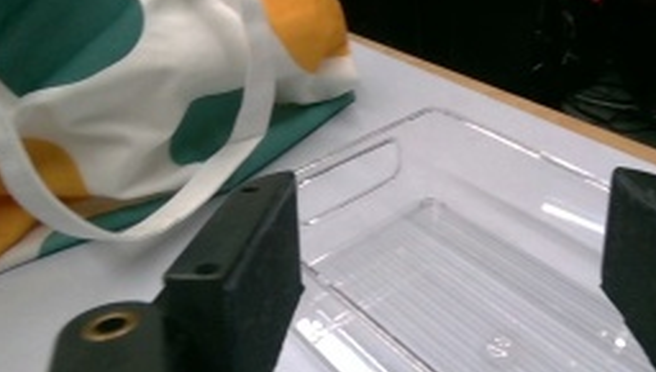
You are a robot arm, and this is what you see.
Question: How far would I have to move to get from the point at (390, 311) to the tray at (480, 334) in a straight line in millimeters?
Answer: 55 mm

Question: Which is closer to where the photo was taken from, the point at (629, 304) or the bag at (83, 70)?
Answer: The point at (629, 304)

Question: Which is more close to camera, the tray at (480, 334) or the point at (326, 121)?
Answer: The tray at (480, 334)

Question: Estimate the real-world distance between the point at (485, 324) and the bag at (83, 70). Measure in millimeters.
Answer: 287 mm

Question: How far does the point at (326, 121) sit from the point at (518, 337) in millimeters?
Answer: 290 mm

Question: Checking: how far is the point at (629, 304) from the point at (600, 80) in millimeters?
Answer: 2286 mm

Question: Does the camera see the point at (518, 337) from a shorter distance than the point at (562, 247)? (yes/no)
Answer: Yes

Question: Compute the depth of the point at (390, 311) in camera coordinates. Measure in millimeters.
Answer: 335 mm

